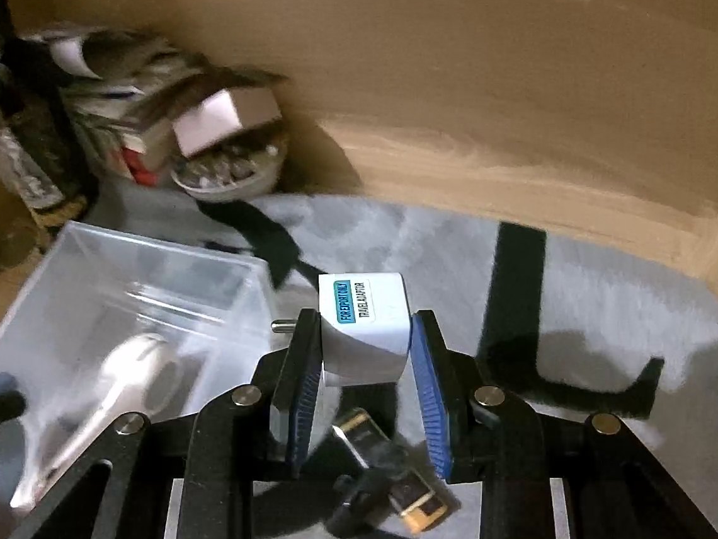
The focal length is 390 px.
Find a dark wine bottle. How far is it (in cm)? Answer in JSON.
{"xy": [56, 184], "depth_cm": 25.9}
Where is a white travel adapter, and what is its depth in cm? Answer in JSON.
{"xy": [364, 309], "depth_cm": 12.2}
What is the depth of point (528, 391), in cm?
21.6
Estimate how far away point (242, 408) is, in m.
0.070
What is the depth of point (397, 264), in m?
0.292
